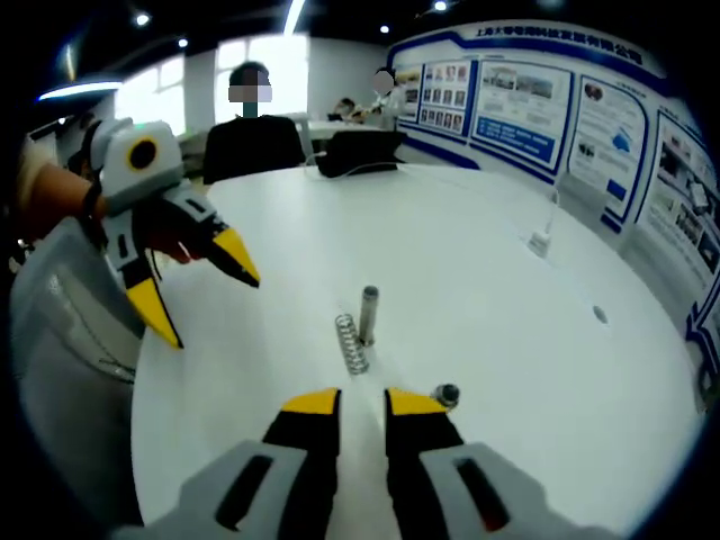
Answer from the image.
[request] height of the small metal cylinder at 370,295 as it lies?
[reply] 59 mm
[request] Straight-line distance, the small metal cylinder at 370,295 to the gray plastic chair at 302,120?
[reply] 1351 mm
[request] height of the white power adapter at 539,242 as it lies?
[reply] 40 mm
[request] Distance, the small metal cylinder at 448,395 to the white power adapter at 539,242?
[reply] 361 mm
